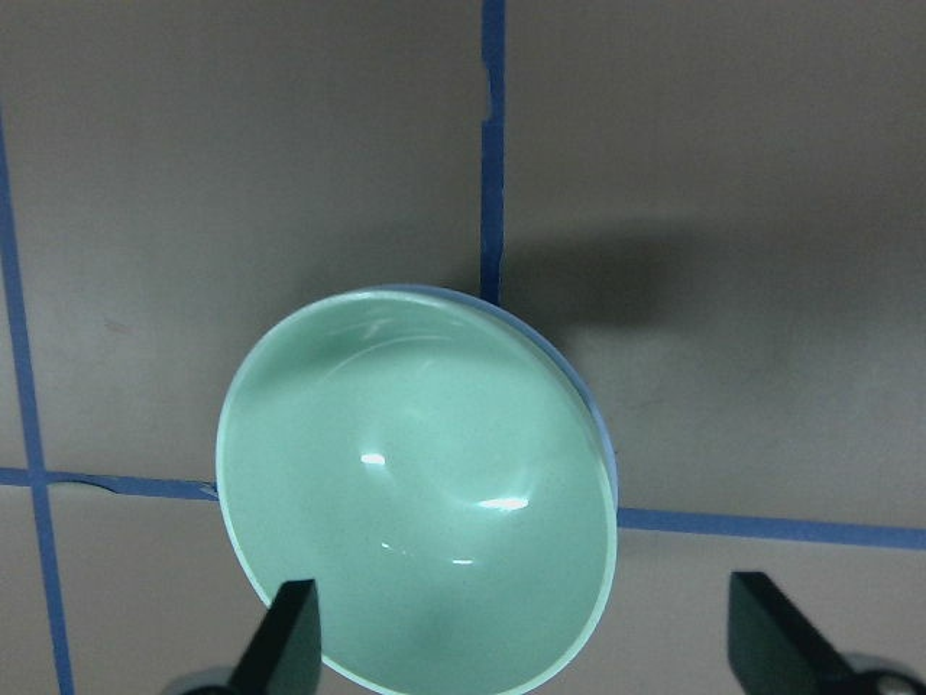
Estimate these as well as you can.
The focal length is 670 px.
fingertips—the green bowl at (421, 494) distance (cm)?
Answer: 14.6 centimeters.
